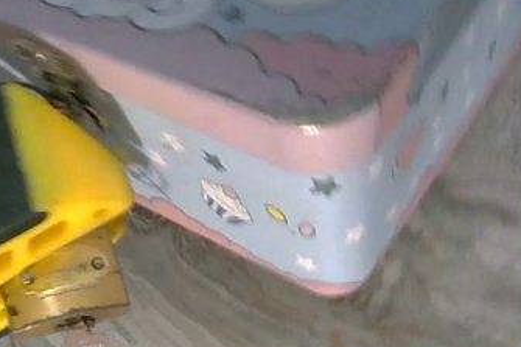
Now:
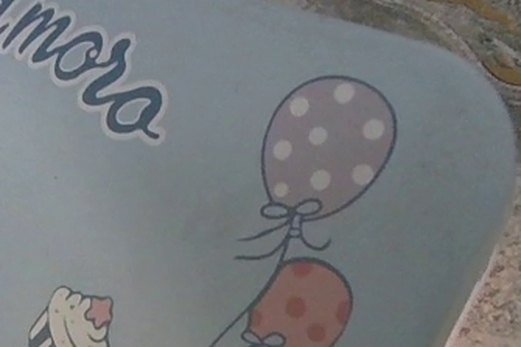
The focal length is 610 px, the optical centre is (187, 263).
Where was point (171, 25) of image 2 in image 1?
out of view
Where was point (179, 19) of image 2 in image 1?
out of view
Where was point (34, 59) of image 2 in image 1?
out of view
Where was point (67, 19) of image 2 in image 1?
out of view
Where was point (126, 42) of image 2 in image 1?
out of view
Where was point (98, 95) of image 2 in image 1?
out of view
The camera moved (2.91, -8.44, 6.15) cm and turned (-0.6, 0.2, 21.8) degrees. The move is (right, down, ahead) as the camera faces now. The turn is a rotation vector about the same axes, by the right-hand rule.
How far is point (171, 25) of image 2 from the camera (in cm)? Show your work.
Same point in image 1: out of view, so can't triangulate
Depth by eye: about 8.3 cm
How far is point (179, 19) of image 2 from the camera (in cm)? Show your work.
Same point in image 1: out of view, so can't triangulate
Depth by eye: about 8.3 cm
